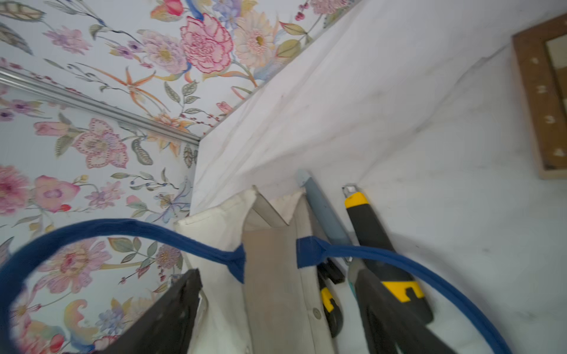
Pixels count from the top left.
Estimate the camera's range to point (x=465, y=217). 19.8 cm
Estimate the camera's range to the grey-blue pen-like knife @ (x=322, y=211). 30.7 cm
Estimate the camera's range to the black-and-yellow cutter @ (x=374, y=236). 24.2 cm
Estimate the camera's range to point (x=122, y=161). 70.5 cm
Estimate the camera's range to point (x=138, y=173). 73.1 cm
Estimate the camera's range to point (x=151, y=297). 68.0 cm
